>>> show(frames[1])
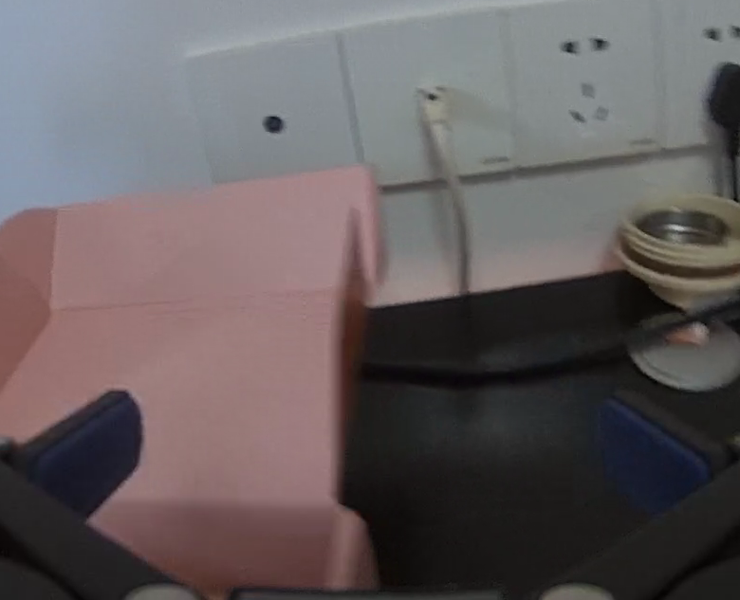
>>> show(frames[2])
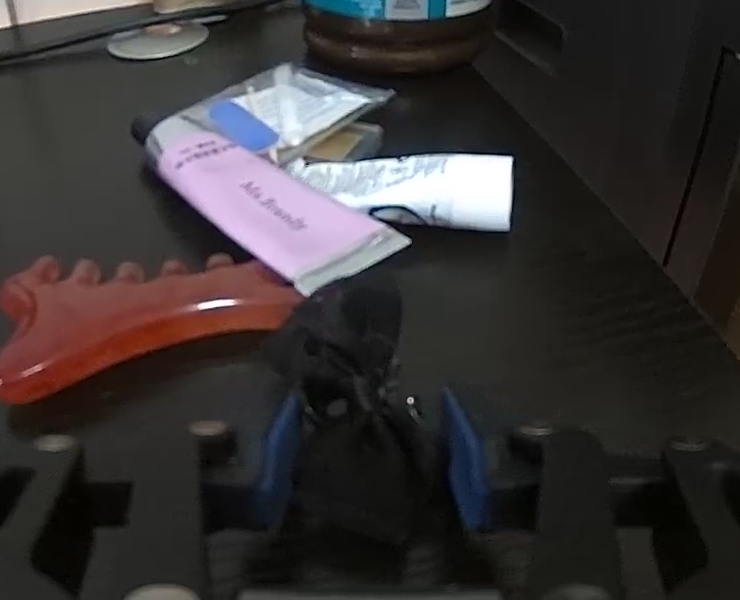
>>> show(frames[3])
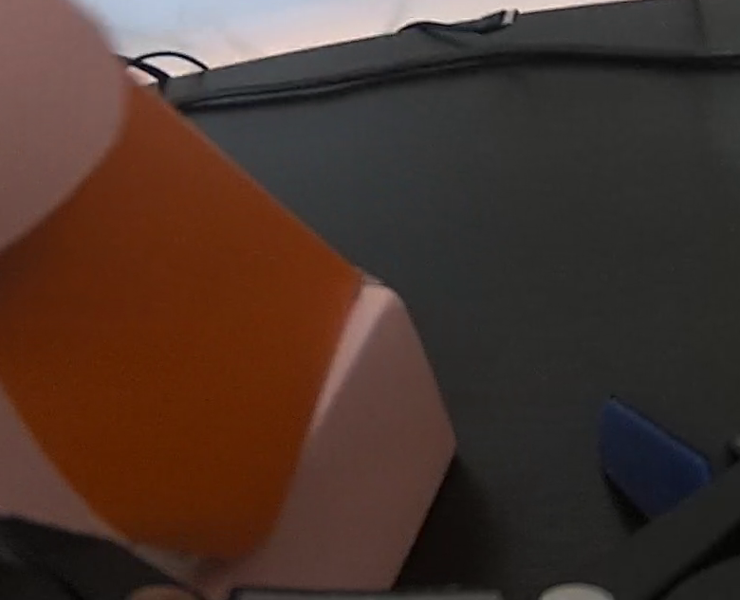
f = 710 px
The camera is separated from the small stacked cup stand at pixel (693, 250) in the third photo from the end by 0.329 m.
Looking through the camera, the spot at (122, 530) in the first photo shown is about 0.221 m away.
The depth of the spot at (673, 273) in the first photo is 0.337 m.
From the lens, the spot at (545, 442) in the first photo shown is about 0.298 m away.
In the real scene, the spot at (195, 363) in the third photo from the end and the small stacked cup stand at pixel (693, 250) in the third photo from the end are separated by 0.244 m, point to point.
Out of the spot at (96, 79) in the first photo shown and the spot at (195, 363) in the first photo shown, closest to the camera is the spot at (195, 363) in the first photo shown.
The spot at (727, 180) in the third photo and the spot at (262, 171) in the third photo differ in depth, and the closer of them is the spot at (727, 180) in the third photo.
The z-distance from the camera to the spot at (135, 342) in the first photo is 0.289 m.
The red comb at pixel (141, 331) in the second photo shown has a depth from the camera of 0.181 m.
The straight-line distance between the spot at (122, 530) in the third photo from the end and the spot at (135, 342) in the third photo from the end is 0.092 m.
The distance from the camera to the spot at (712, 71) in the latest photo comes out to 0.245 m.
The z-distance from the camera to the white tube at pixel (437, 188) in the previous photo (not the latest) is 0.219 m.
